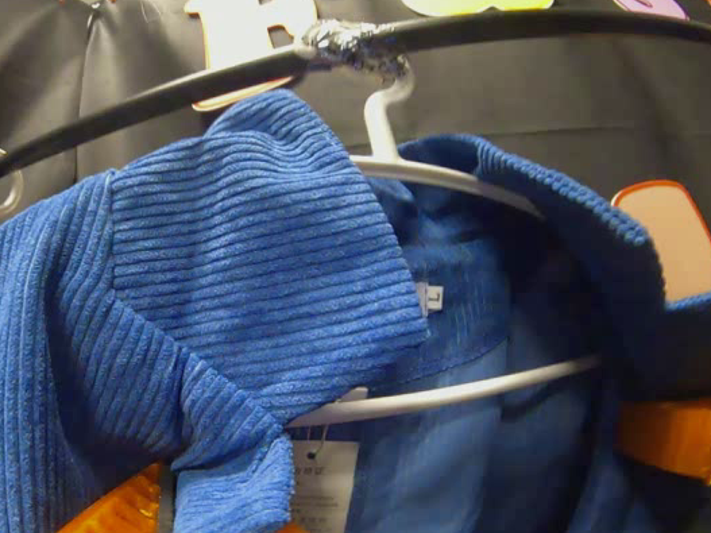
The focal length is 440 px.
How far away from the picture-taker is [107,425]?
3.62 inches

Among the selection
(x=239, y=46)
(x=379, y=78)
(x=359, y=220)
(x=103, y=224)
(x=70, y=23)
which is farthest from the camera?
(x=70, y=23)

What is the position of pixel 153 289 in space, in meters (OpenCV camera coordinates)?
(-0.051, 0.007, 0.101)

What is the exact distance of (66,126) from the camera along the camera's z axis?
18.6cm

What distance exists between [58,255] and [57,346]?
0.03 m

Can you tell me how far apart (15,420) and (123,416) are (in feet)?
0.10

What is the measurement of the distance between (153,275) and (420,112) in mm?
408

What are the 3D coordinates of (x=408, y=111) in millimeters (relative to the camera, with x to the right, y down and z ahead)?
(69, -185, 444)

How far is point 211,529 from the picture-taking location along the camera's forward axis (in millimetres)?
78

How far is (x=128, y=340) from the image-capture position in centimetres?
9.4

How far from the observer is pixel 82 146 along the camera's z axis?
0.54 m

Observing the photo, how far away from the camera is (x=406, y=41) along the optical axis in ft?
0.54

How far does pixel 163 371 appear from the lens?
0.319ft

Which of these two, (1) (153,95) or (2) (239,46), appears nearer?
(1) (153,95)

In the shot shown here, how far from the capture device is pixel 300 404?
10.7 centimetres

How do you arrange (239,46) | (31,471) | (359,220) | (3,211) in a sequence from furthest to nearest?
(239,46)
(3,211)
(359,220)
(31,471)

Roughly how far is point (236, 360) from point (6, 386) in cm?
5.9

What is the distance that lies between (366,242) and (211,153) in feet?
0.17

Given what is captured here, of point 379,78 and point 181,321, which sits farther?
point 379,78

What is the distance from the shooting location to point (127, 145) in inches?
20.82

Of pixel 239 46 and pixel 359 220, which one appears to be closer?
pixel 359 220

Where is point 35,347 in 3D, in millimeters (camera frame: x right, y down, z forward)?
(-73, 23, 79)

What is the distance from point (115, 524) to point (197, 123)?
0.54 m
